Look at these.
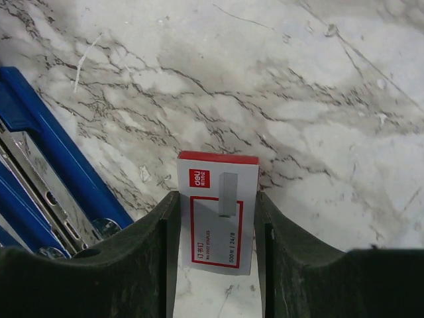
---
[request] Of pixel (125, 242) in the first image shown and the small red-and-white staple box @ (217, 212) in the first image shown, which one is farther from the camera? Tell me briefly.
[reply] I'd go with the small red-and-white staple box @ (217, 212) in the first image shown.
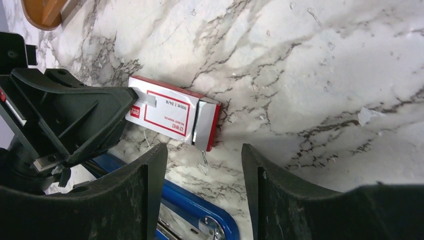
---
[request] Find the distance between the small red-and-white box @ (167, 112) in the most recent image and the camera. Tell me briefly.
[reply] I'd say 17.1 centimetres.
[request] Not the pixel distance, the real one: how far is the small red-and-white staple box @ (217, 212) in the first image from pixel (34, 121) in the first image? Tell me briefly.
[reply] About 14.0 centimetres, straight-line.
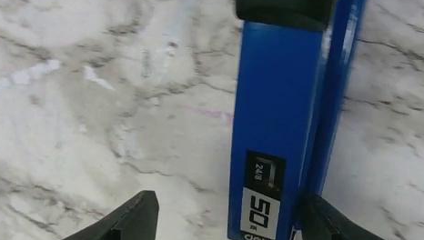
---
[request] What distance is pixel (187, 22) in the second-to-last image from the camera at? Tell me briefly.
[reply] 16.8 centimetres or so.
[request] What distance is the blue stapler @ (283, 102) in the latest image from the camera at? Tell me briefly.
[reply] Depth: 11.8 centimetres.
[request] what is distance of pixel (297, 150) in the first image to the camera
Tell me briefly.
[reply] I'd estimate 17.3 centimetres.
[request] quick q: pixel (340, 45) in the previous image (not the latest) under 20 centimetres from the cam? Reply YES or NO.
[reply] YES
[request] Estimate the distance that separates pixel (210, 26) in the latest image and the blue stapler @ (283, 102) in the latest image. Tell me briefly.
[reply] Estimated: 6.0 centimetres.
